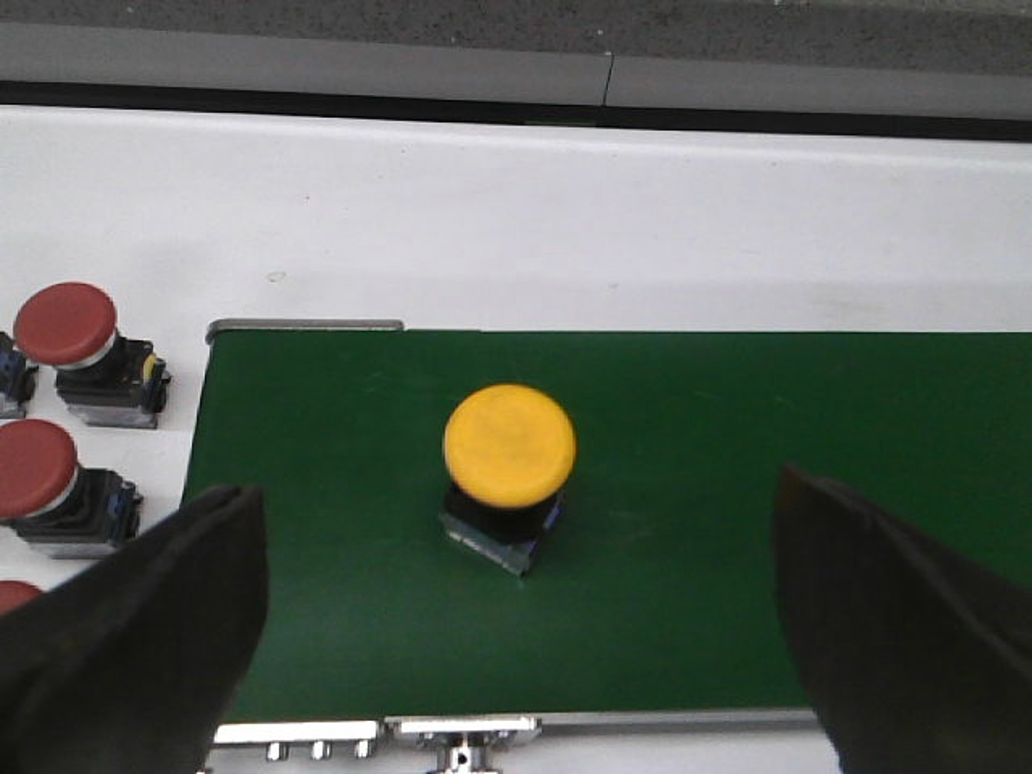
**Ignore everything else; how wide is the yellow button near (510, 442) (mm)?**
38mm.

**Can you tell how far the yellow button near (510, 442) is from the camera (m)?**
0.230m.

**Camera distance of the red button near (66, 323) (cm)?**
30.9cm.

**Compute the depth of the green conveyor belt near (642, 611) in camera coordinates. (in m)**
0.276m.

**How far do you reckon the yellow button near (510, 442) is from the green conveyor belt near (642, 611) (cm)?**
9.1cm.

